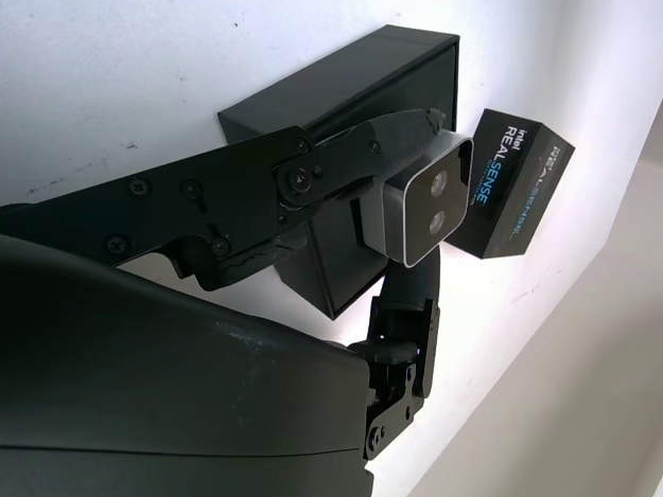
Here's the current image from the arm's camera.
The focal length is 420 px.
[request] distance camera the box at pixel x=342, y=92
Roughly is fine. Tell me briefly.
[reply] About 0.14 meters.
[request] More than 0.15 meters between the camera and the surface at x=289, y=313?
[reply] Yes.
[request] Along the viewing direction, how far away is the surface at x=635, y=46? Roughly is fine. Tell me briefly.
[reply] Close to 0.44 meters.
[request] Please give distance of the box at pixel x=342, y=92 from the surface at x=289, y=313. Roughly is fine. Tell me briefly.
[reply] roughly 0.12 meters
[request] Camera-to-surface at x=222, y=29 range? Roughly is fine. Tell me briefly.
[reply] It's about 0.13 meters away.
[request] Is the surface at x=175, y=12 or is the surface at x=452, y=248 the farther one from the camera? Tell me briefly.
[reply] That would be the surface at x=452, y=248.
